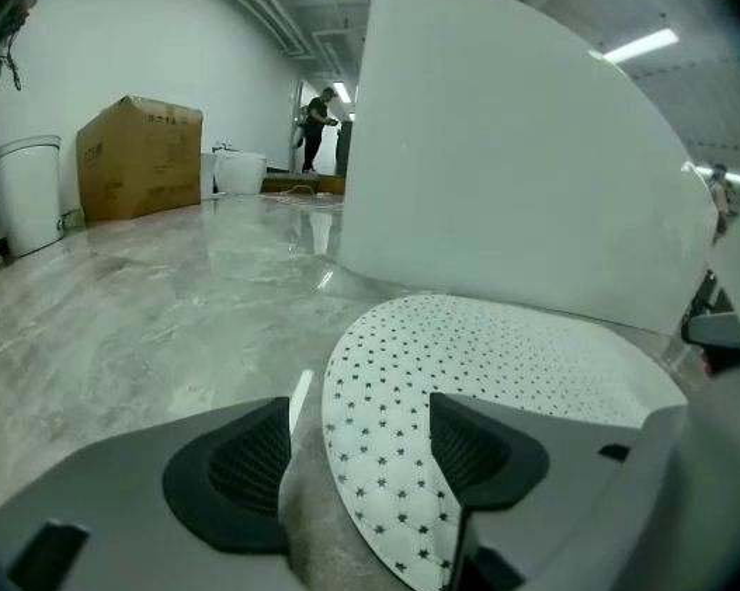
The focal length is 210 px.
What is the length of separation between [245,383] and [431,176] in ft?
1.155

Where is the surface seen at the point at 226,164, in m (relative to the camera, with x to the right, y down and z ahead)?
(-1.501, -1.391, 1.754)

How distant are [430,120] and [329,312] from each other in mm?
315

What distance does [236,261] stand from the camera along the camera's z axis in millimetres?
347

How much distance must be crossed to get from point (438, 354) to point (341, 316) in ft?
0.386

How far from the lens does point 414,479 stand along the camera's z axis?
10.1cm

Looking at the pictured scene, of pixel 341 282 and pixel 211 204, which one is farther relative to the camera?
pixel 211 204

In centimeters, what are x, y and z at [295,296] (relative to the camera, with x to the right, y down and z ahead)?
(-9.9, 0.2, 27.1)

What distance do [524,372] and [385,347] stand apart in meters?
0.159

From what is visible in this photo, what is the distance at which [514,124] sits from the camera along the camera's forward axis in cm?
23.9

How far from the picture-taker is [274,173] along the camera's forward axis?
2.646 m

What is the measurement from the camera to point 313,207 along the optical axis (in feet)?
4.125

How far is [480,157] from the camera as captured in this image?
0.893 ft

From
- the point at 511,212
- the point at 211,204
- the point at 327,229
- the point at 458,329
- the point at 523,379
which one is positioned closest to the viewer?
the point at 523,379

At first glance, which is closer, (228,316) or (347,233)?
(228,316)

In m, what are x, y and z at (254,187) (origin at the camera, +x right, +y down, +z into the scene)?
(-1.269, -1.208, 2.014)

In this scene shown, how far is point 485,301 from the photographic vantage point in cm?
34.7

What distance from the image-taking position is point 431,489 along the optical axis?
0.095 m

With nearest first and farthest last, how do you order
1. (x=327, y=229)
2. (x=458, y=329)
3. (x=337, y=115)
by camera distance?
(x=458, y=329) → (x=327, y=229) → (x=337, y=115)

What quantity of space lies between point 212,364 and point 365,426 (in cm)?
13.7

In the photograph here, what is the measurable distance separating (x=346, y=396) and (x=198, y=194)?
162.7 centimetres

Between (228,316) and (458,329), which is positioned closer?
(228,316)

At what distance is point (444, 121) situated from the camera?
0.835 feet
